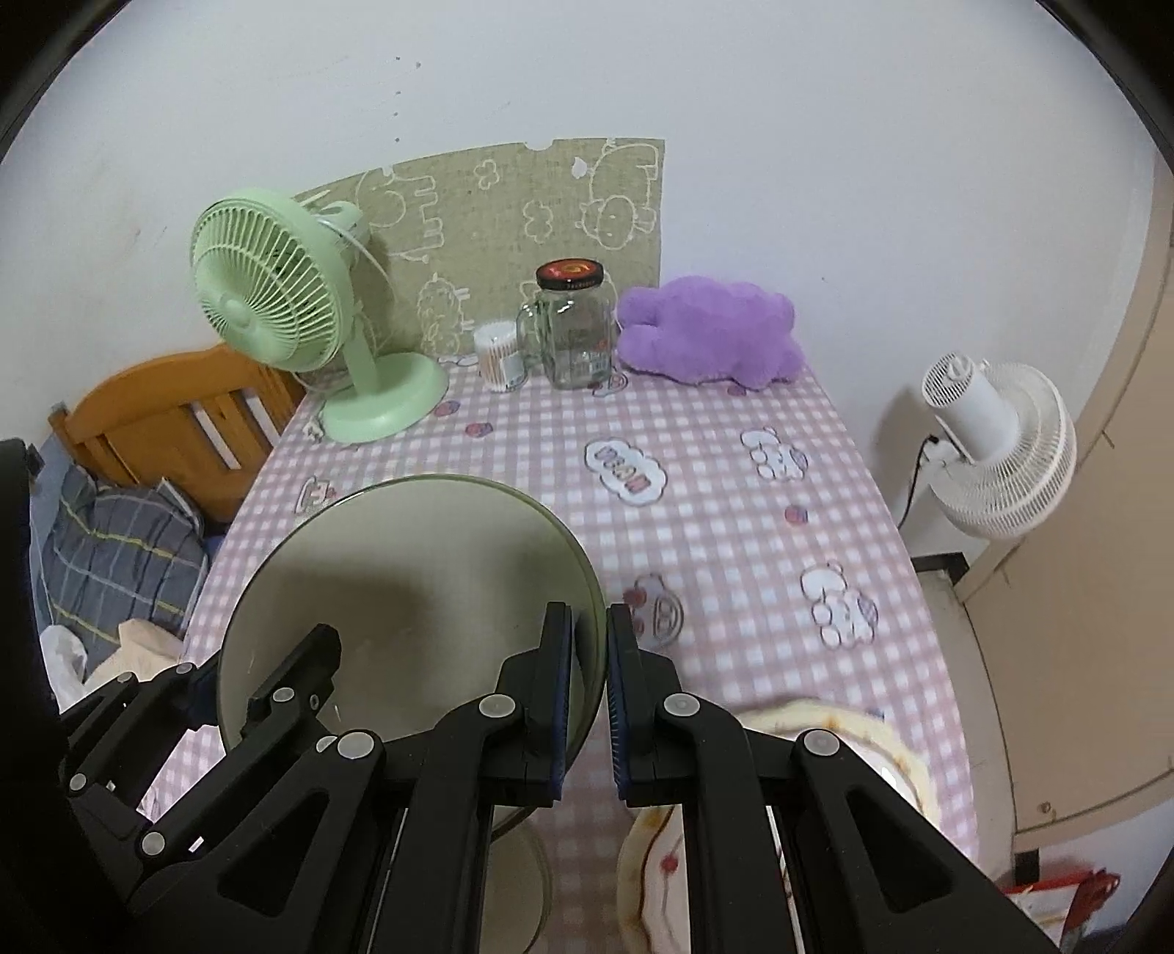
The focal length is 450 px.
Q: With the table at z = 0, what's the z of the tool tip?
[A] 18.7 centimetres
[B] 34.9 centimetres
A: [A] 18.7 centimetres
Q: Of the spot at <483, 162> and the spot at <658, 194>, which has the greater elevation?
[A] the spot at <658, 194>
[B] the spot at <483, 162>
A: [B] the spot at <483, 162>
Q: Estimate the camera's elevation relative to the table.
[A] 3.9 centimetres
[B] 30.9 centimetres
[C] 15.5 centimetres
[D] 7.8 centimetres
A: [B] 30.9 centimetres
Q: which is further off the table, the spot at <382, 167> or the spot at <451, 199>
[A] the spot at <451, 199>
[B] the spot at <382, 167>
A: [B] the spot at <382, 167>
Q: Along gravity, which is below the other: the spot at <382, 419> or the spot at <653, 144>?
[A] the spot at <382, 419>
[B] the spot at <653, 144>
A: [A] the spot at <382, 419>
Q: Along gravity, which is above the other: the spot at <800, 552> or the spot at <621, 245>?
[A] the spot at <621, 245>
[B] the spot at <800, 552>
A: [A] the spot at <621, 245>
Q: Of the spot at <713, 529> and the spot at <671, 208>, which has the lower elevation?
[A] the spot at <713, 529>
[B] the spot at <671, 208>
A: [A] the spot at <713, 529>
